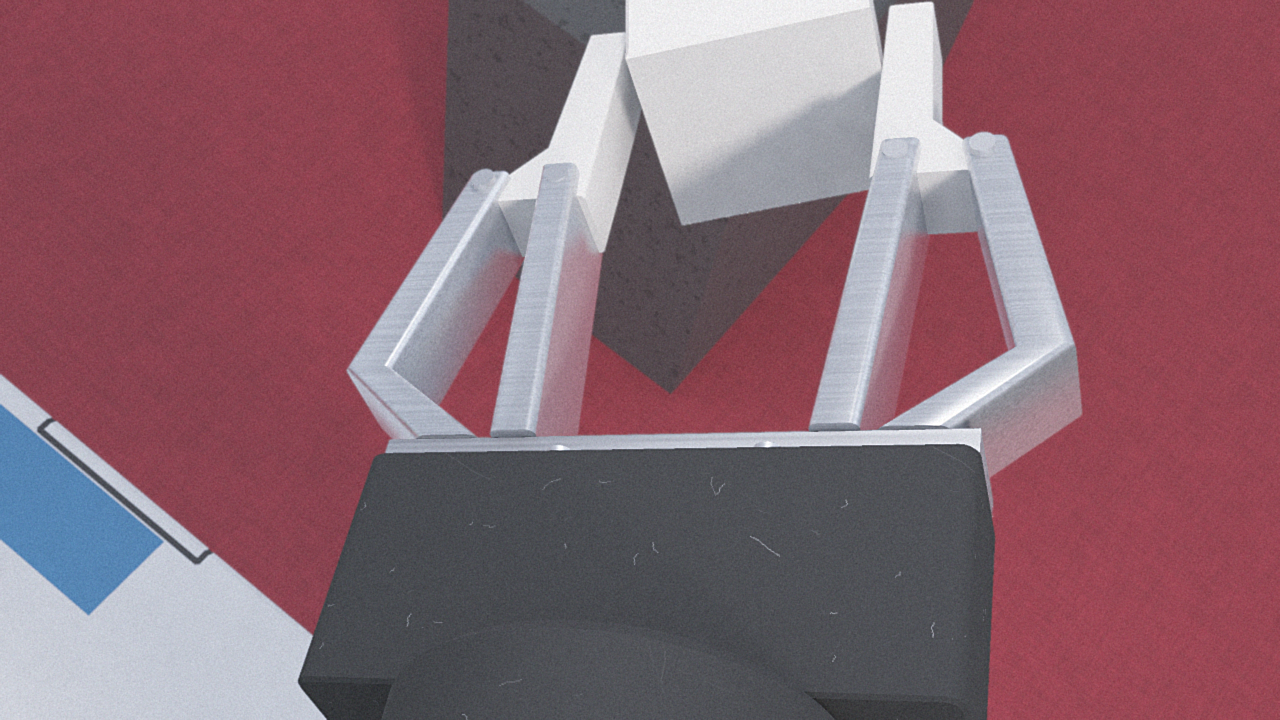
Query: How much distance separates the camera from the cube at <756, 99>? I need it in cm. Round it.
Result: 31 centimetres
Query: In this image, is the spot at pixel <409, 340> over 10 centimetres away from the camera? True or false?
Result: True
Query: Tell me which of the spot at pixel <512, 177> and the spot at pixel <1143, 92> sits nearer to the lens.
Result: The spot at pixel <512, 177>
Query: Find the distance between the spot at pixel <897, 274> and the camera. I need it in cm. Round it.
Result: 27 centimetres
